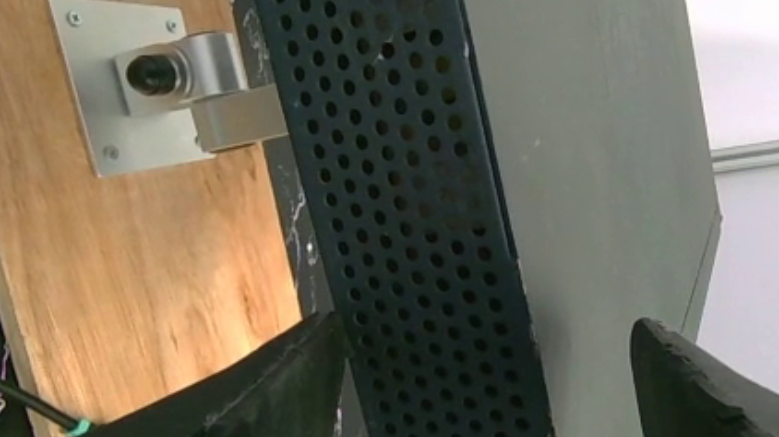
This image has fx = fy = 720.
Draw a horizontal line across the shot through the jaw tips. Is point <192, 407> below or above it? Below.
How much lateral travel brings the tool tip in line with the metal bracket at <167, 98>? 189 mm left.
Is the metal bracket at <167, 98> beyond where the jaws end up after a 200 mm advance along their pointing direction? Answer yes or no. Yes.
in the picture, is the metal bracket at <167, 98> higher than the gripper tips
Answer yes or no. Yes.
